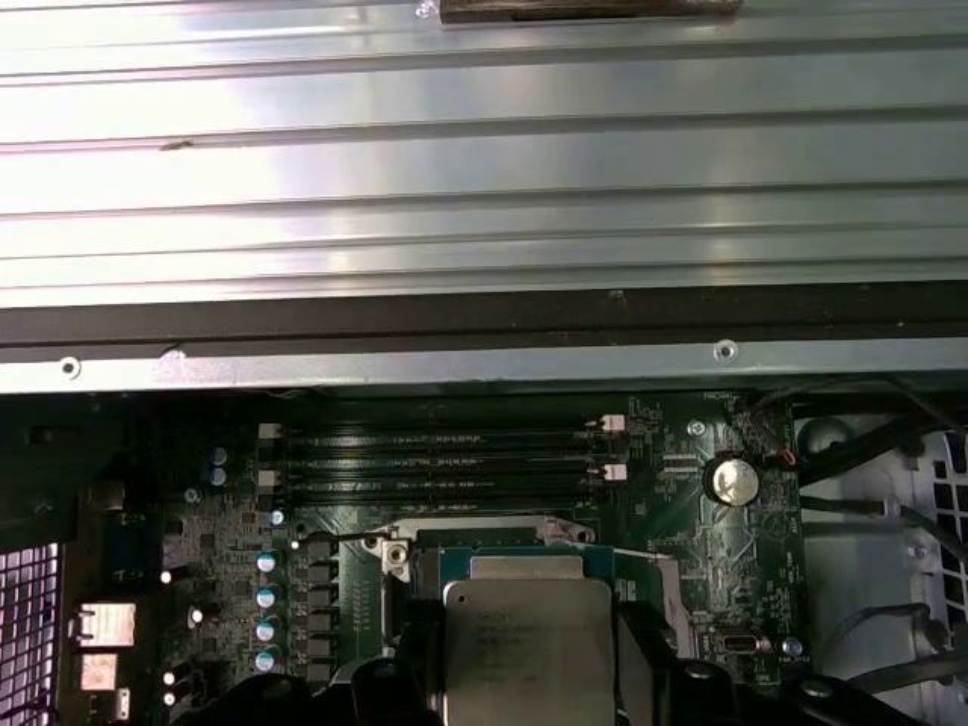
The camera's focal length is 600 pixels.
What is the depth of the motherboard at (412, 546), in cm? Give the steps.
Actual span ≈ 28.6 cm
Endpoints: (158, 560), (800, 525)
Span in pixels = √((800 − 158)² + (560 − 525)²) = 643 px
Depth = focal length × actual span ÷ span in pixels = 600 × 28.6 ÷ 643 = 26.7 cm
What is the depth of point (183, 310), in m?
0.125
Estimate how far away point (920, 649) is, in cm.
26.4
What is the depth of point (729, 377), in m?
0.125
